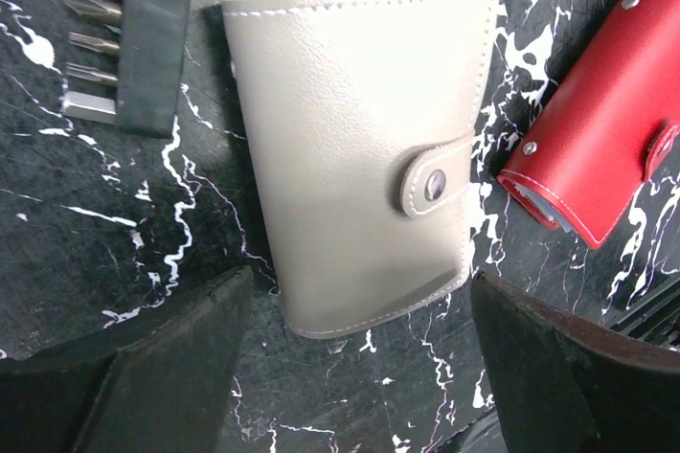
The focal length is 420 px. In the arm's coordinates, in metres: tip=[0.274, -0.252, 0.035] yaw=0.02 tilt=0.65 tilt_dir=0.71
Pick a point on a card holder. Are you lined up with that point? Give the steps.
Card holder: at (360, 156)
Spot straight below the gripper: (359, 276)
Error right in the picture ≈ -0.007 m
Error up in the picture ≈ 0.050 m
Picture right, in the arm's axes = (cos(yaw), sin(yaw)) = (cos(0.02), sin(0.02)) = (1.000, 0.020)
Picture up, in the arm's axes = (-sin(yaw), cos(yaw)) = (-0.020, 1.000)
Move = error right · picture right + error up · picture up = -0.007 · (1.000, 0.020) + 0.050 · (-0.020, 1.000) = (-0.008, 0.050) m
New position = tip + move = (0.274, -0.252) + (-0.008, 0.050) = (0.266, -0.202) m
Length of the move = √((-0.008)² + 0.050²) = 0.051 m
Lined up (within 0.02 m)? 0.051 ≥ 0.02, so no
